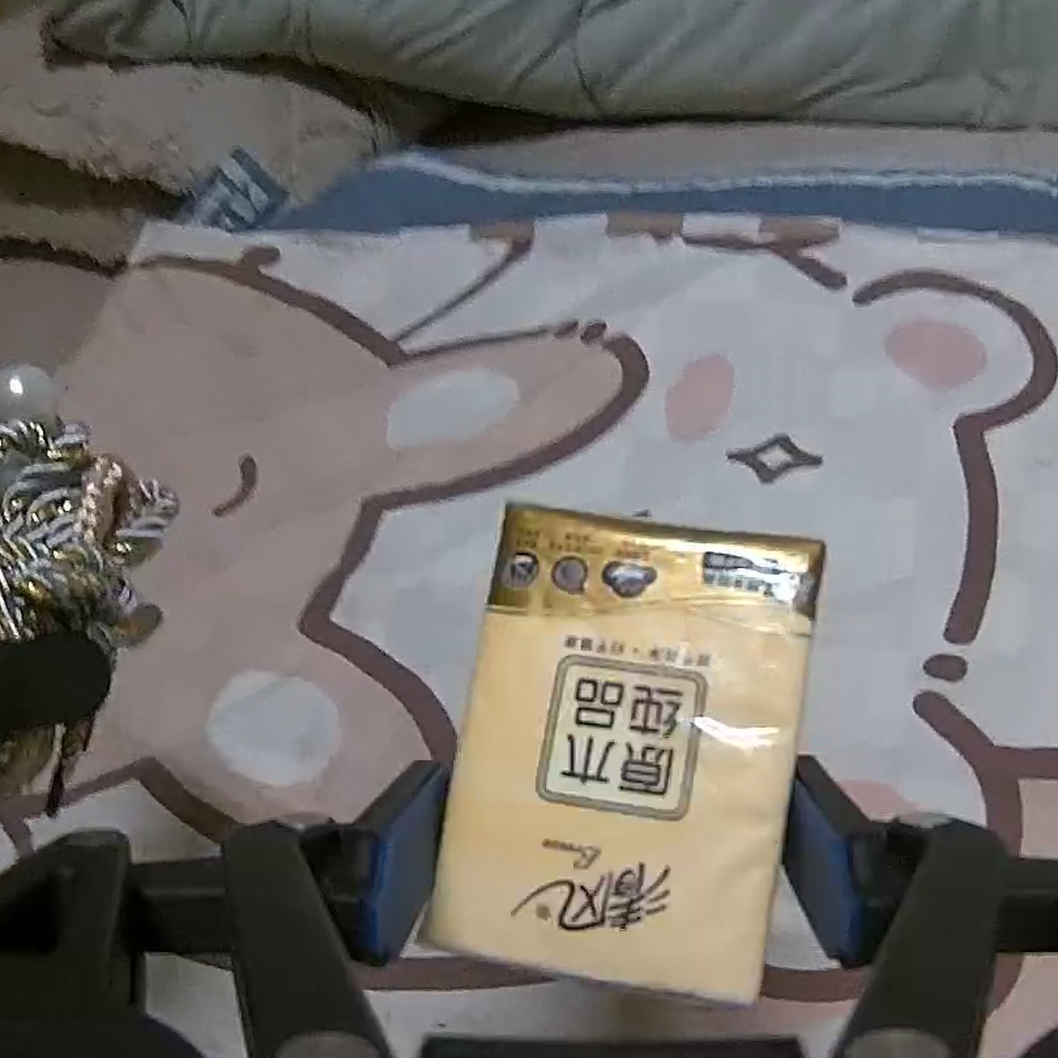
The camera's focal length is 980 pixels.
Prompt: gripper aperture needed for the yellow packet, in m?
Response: I'd put it at 0.044 meters.

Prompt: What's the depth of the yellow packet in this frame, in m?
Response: Approximately 0.123 meters.

